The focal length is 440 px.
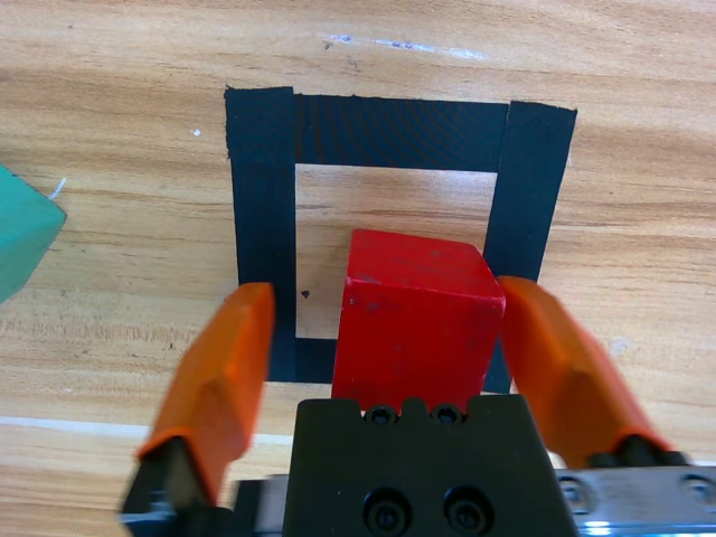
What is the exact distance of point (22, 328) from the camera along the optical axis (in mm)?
163

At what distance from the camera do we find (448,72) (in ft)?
0.407

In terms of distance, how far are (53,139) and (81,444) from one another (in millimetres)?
127

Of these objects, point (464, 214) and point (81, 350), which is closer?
point (464, 214)

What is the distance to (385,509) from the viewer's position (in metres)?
0.065

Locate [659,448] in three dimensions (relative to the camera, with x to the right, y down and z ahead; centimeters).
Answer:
(5.6, 3.3, 8.1)

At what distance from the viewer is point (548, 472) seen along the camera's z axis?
6.8cm

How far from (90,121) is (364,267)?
97 millimetres

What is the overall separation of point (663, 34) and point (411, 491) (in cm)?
13.5

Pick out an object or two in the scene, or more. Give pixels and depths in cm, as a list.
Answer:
- tape square (397, 132): 13.1 cm
- red cube (418, 313): 10.6 cm

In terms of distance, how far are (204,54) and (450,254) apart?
0.091m

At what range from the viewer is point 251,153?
135 millimetres

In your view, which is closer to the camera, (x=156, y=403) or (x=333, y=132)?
(x=333, y=132)

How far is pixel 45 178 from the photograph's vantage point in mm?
140

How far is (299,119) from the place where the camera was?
13.0 centimetres

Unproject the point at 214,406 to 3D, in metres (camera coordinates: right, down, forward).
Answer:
(-0.031, 0.029, 0.095)

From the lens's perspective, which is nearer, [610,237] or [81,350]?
[610,237]

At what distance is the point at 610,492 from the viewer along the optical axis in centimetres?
7.1
